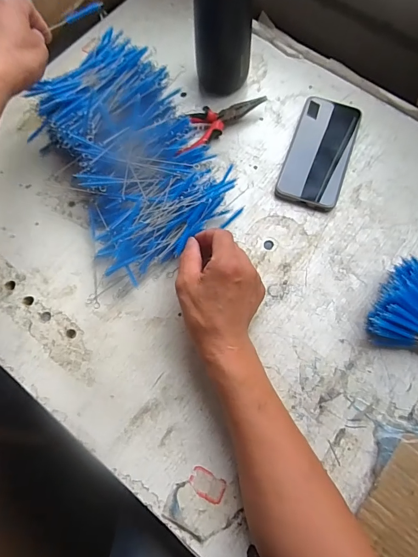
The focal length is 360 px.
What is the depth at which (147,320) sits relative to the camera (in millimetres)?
412

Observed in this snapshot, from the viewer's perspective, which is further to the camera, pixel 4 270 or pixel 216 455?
pixel 4 270

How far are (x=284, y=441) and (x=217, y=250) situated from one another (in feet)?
0.611

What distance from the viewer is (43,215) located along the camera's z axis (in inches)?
18.14

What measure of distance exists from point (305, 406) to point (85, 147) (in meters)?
0.381

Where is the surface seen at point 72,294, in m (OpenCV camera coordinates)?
(-0.162, 0.019, 0.425)

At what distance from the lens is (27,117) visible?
20.23 inches

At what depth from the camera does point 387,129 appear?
0.490 metres

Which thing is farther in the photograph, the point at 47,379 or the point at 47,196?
the point at 47,196

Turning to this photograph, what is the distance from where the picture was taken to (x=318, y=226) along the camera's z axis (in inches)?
17.56

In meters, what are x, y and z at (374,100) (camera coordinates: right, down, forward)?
(0.233, -0.251, 0.506)

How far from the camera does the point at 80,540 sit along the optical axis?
671 millimetres

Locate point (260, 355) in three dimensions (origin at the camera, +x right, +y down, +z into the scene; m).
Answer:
(0.057, 0.085, 0.397)

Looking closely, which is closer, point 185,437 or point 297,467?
point 297,467

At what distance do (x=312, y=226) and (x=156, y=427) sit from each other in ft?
0.973

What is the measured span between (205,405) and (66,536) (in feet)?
1.722

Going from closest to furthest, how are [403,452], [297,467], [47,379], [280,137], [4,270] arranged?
[297,467], [403,452], [47,379], [4,270], [280,137]

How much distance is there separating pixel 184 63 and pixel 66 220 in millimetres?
294

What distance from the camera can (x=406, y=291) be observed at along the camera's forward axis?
1.194 ft

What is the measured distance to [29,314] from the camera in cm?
41.7

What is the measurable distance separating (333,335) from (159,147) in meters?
0.302

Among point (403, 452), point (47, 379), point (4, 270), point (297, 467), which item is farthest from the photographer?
point (4, 270)

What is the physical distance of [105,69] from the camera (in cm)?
44.4
